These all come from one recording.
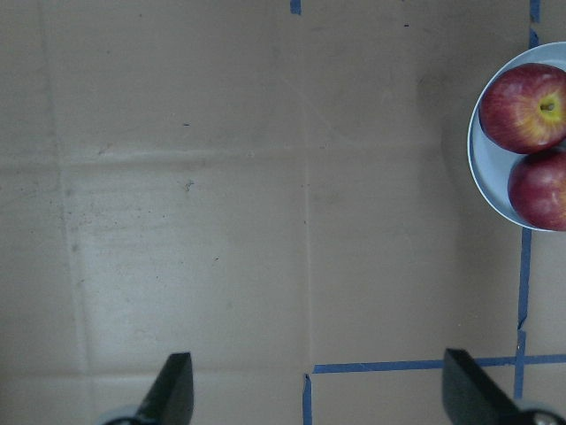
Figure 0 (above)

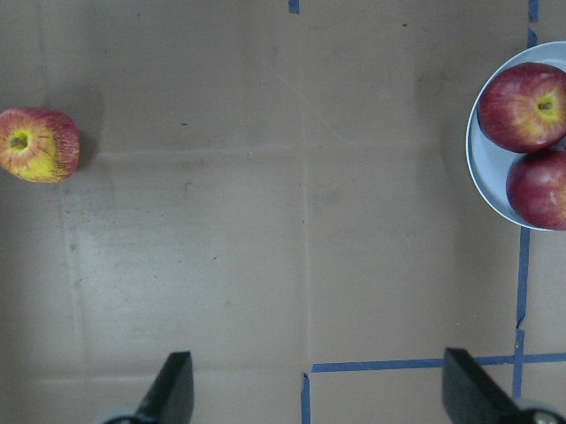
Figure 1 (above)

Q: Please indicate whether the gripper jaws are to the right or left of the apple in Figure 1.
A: Right.
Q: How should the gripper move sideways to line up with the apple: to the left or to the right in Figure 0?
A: Right.
